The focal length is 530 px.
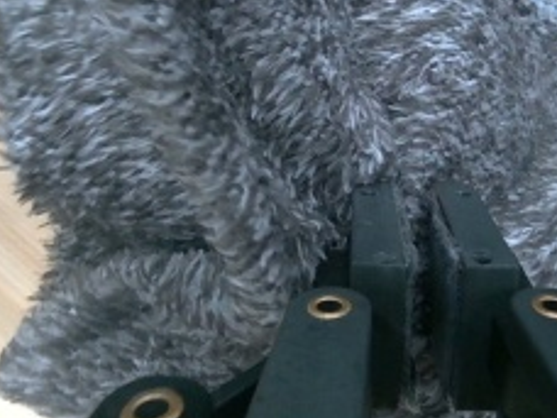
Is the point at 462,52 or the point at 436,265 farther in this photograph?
the point at 462,52

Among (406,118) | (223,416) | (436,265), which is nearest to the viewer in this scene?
(223,416)

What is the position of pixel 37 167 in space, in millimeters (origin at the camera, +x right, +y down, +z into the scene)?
(-41, -7, 100)

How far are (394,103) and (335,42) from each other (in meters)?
0.018

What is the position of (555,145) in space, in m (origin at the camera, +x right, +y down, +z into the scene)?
(0.079, -0.018, 0.140)

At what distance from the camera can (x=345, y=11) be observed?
117 mm

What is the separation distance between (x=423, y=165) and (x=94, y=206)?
64 millimetres

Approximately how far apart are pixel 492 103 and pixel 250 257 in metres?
0.074

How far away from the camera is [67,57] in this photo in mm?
97

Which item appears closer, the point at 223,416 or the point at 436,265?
the point at 223,416

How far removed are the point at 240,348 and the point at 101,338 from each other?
2.6 centimetres

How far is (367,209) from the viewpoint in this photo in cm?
9.2

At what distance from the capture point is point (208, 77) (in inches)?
3.57

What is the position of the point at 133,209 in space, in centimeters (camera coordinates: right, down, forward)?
(-2.5, 0.0, 9.9)

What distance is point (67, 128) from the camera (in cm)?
9.8

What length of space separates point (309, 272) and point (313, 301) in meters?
0.020

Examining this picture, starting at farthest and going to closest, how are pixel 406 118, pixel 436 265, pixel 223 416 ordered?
1. pixel 406 118
2. pixel 436 265
3. pixel 223 416

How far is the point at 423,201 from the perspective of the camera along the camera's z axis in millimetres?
105

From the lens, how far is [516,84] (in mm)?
133

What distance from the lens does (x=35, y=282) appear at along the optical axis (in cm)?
22.2

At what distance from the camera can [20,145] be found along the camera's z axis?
100 mm

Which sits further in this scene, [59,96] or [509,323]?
[59,96]

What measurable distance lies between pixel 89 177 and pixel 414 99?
6.7 centimetres
